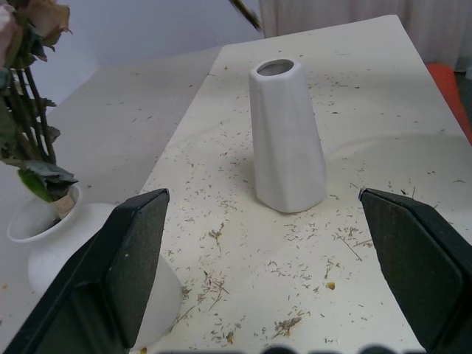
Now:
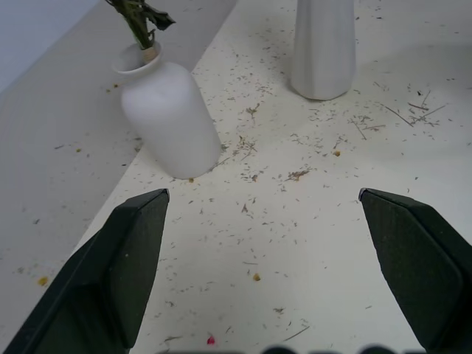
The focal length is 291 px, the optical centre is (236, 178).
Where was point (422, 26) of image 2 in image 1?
[380, 117]
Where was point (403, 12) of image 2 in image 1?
[356, 105]
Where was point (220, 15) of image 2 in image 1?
[171, 122]
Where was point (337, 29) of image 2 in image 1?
[301, 139]
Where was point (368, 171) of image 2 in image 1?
[377, 309]
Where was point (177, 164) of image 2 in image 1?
hidden
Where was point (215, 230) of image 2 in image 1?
out of view
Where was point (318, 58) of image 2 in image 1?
[285, 171]
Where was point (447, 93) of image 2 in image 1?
[434, 189]
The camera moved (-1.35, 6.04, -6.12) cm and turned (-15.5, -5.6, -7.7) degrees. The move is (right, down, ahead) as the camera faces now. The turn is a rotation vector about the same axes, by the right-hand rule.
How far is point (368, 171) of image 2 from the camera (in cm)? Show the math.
Match in image 1: (377, 309)
Lens distortion: small
With the camera's turn undone = (377, 309) rotated by (15.5, 5.6, 7.7) degrees = (386, 245)
Parallax in y = 245 - 171 = 74 px
Pixels from centre = 245 - 178 = 67 px
Depth = (focal length * move down - pixels from centre * move ahead) / parallax = (291 * 6.04 - 67 * (-6.12)) / 74 = (1757.64 - (-410.04)) / 74 = 2167.68 / 74 = 29.3 cm
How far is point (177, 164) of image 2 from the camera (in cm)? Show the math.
Match in image 1: hidden, so can't triangulate
Depth ~ 30.9 cm
